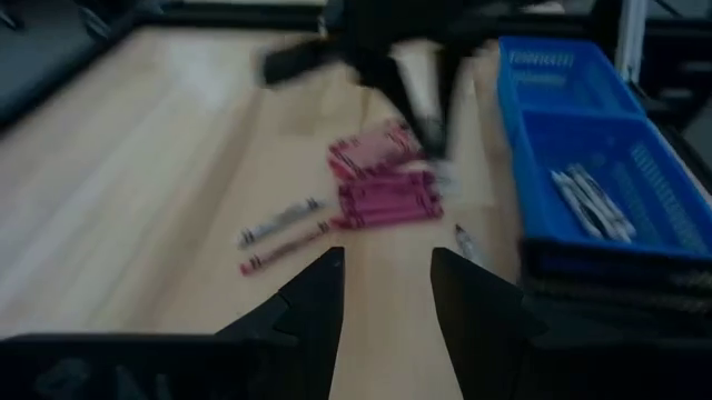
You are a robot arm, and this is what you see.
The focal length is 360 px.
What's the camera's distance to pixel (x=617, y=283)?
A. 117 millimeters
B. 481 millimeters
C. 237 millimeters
C. 237 millimeters
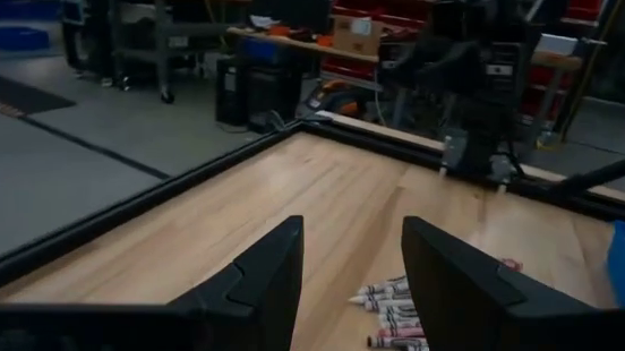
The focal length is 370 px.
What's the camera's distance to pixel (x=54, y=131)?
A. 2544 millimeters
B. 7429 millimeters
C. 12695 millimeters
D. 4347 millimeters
A. 2544 millimeters
